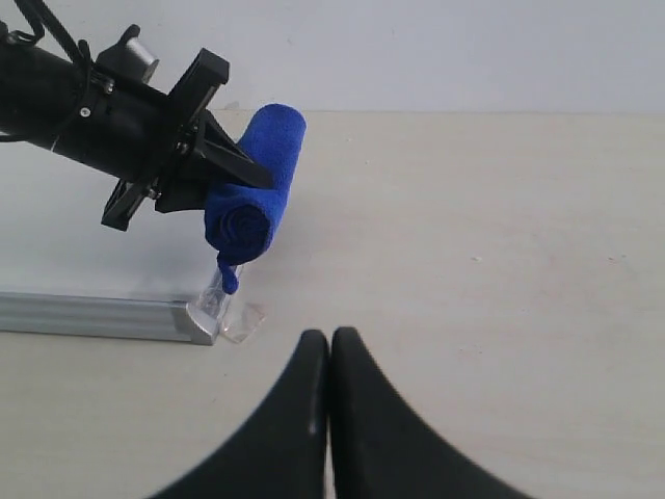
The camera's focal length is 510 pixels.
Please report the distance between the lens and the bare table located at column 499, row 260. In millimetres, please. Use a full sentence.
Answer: Along the camera's viewing axis, the bare table located at column 499, row 260 is 427 mm out.
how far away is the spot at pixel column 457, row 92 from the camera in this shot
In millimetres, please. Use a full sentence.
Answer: Relative to the camera, the spot at pixel column 457, row 92 sits at a depth of 643 mm.
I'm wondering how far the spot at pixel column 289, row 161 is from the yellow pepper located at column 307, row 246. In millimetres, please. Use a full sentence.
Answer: There isn't a yellow pepper in this view.
